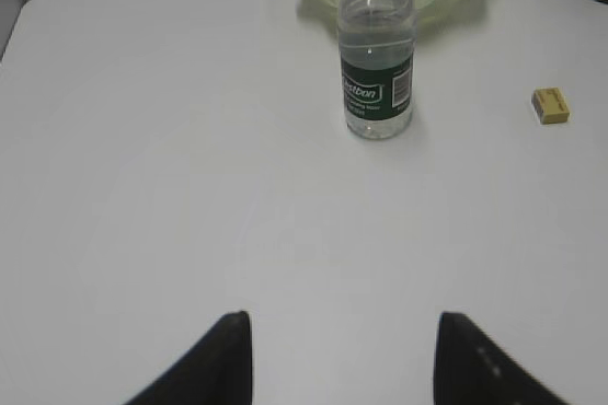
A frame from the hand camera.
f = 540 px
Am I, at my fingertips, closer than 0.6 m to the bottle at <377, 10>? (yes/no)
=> Yes
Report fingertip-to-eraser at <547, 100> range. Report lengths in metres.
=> Looks like 0.410 m.
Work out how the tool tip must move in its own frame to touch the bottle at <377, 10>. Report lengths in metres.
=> Move the gripper 0.029 m to the right, 0.068 m up and 0.303 m forward.
